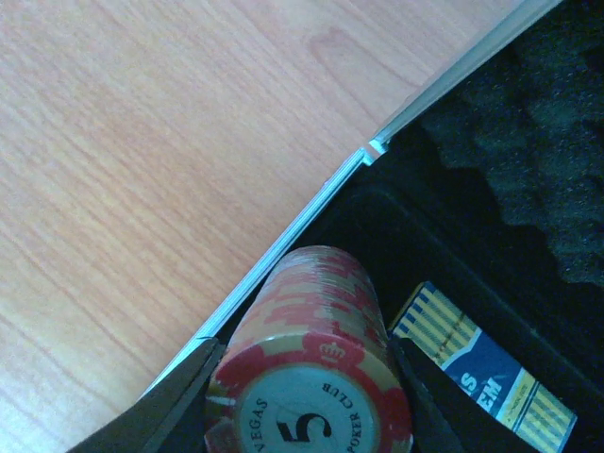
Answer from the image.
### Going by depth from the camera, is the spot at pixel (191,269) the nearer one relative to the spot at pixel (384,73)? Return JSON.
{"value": true}

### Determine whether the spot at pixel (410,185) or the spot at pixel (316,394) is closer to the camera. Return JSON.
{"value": "spot at pixel (316,394)"}

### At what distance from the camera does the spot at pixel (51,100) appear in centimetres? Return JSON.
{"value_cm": 15.4}

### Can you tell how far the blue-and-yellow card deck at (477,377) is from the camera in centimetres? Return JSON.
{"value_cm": 15.1}

